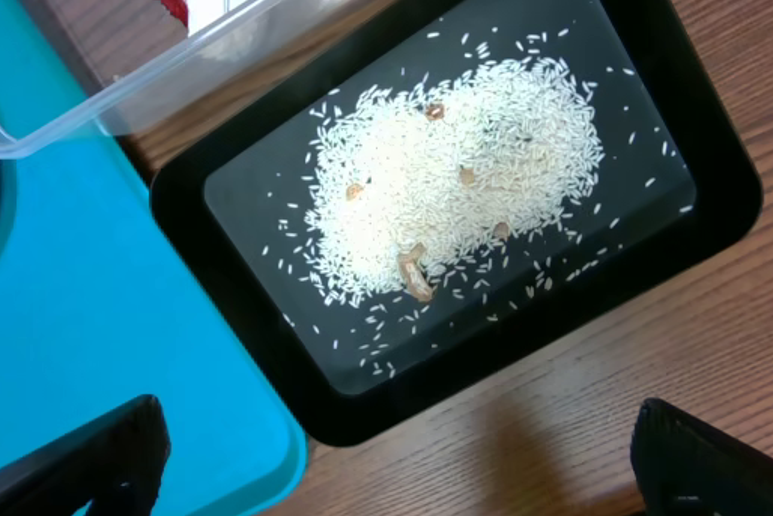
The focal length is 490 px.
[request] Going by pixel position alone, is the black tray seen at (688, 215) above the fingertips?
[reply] Yes.
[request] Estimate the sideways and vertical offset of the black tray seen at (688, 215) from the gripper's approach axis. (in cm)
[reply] It's 16.6 centimetres right and 3.0 centimetres down.
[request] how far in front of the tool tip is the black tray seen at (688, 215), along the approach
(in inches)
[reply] Roughly 7.5 inches.
